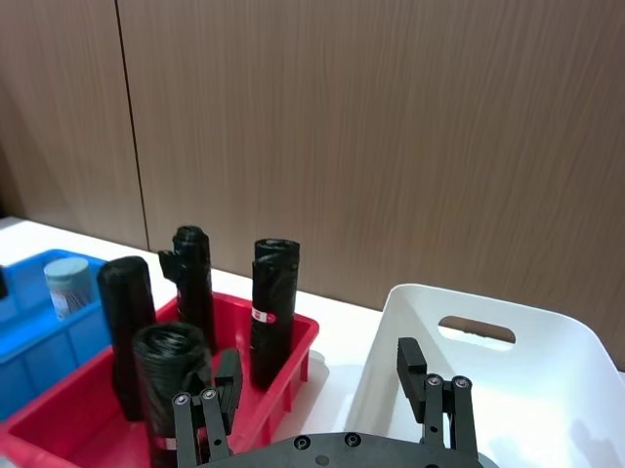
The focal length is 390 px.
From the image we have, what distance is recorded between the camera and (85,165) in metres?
0.696

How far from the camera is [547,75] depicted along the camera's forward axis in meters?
0.395

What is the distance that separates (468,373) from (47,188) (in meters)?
0.811

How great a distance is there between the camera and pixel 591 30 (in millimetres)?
369

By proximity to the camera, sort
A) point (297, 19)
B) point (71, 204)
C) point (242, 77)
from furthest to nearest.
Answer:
point (71, 204)
point (242, 77)
point (297, 19)

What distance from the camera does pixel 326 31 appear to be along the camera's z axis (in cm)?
46.5

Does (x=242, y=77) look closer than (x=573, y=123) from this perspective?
No

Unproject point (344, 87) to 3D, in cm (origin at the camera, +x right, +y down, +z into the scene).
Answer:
(4.2, -18.5, 48.1)

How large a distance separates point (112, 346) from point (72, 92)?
0.509 m

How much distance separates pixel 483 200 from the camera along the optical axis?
0.464 metres

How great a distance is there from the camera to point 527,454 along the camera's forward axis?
35.8 centimetres

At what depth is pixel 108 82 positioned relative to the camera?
0.611m

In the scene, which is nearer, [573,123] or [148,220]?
[573,123]

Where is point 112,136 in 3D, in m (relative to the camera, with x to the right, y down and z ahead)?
(-0.336, -0.167, 0.649)

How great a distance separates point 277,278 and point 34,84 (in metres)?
0.620

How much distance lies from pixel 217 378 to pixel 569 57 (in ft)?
1.463

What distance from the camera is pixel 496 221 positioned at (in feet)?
1.534

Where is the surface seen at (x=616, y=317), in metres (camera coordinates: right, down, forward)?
(0.364, 0.098, 0.453)

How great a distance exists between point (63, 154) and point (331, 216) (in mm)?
524

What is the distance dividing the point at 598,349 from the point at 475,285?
0.175 metres

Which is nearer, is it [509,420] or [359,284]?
[509,420]

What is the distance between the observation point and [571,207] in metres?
0.430

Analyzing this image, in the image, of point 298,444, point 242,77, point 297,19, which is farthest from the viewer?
point 242,77
